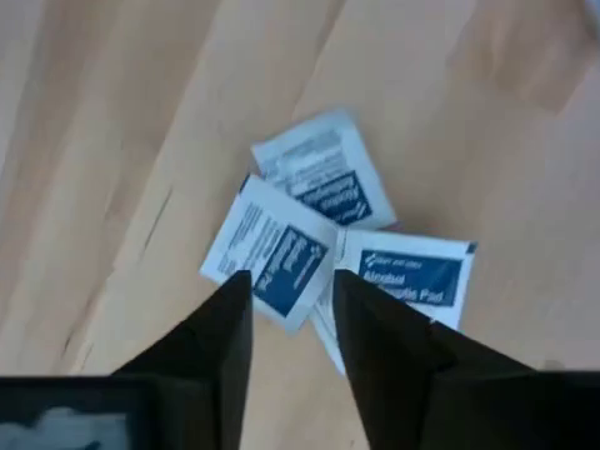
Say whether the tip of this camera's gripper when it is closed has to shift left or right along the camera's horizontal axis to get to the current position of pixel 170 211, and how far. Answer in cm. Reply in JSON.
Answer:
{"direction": "left", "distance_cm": 5.7}

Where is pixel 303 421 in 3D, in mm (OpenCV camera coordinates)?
(1, 87, 180)

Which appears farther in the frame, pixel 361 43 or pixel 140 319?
pixel 140 319

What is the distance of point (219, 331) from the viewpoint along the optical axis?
2.80 inches

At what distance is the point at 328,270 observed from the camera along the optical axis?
6.47 inches

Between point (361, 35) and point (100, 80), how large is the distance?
0.367 feet

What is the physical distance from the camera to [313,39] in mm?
156

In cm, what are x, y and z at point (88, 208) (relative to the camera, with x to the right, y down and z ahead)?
(-9.8, -0.8, 17.9)

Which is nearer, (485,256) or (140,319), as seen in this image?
(485,256)

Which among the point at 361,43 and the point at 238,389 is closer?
the point at 238,389

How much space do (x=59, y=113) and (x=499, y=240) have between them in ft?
0.63

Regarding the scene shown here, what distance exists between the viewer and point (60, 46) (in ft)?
0.56

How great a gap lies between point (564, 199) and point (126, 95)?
17.7cm

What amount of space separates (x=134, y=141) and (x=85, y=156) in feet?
0.09

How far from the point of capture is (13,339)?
196 millimetres

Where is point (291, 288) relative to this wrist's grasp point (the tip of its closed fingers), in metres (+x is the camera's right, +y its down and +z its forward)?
(-0.004, 0.008, 0.059)

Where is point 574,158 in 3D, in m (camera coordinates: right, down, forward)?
(0.096, -0.024, 0.151)

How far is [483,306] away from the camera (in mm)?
163

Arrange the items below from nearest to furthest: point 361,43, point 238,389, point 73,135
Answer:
point 238,389 → point 361,43 → point 73,135

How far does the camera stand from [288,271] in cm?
16.7

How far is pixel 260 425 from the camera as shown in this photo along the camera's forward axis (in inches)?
7.20

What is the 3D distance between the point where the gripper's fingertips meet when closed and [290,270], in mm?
57

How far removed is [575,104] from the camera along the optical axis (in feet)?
0.49

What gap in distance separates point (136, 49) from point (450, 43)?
0.12 meters

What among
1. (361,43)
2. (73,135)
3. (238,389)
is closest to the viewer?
(238,389)

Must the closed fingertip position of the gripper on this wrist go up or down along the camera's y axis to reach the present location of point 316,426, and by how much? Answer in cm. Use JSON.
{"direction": "down", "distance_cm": 7.1}

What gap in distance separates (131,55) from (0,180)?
3.61 inches
